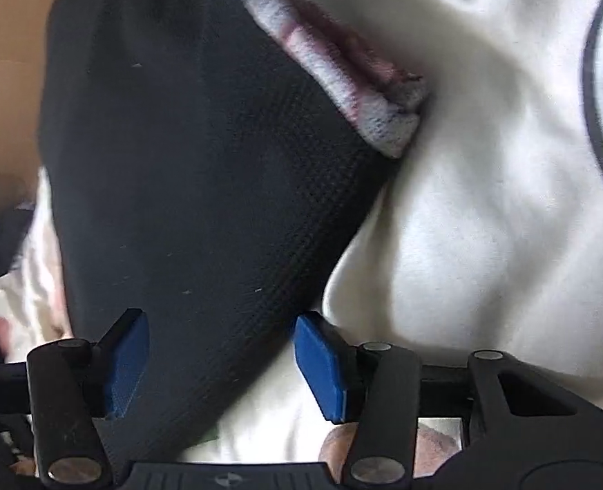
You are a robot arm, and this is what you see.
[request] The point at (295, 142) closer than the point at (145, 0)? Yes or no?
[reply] Yes
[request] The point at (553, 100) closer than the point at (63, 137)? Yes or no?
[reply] Yes
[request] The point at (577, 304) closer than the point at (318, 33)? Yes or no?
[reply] Yes
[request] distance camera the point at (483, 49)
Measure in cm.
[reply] 11.3 cm
